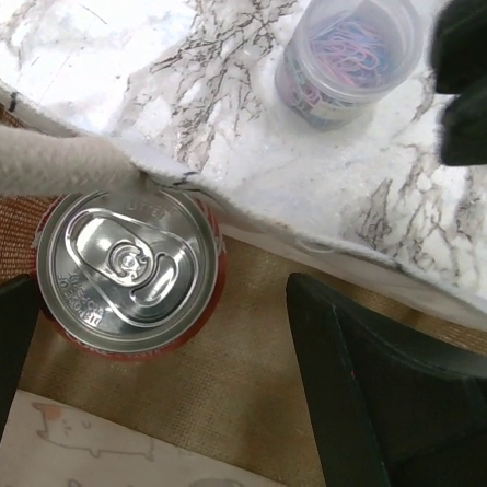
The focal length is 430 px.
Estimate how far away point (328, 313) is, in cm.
10.6
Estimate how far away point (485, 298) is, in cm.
24.9
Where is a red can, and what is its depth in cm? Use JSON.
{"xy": [129, 271], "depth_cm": 12.4}
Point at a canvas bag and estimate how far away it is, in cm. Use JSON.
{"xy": [266, 356], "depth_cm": 24.1}
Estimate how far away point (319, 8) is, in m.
0.214
